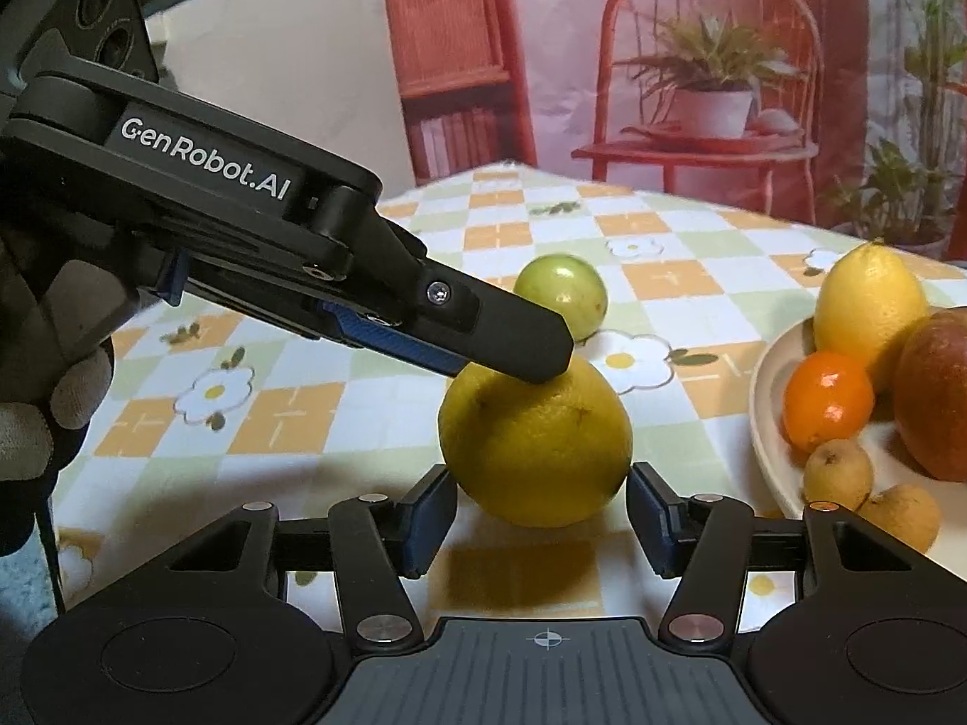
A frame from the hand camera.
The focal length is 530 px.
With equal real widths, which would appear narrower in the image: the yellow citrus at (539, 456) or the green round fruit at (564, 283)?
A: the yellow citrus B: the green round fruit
B
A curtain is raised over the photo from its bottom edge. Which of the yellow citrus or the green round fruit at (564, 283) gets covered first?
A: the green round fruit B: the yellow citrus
B
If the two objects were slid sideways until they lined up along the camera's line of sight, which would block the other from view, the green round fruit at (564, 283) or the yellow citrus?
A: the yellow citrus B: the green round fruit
A
